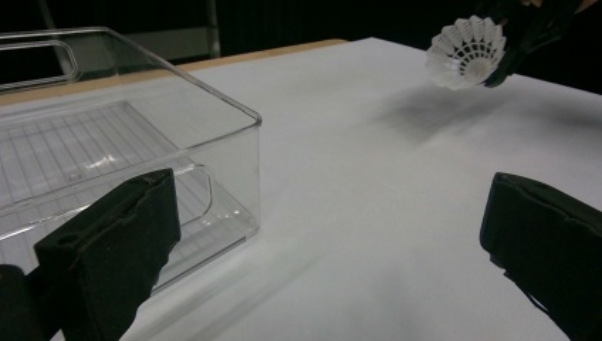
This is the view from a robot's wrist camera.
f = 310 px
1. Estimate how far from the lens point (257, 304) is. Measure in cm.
around 15.8 centimeters
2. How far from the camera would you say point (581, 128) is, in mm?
around 364 millimeters
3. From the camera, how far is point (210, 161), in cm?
around 14.4 centimeters
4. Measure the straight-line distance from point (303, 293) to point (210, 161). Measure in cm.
around 8.5 centimeters
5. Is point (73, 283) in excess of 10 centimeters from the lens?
no
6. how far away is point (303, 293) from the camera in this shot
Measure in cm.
around 16.6 centimeters
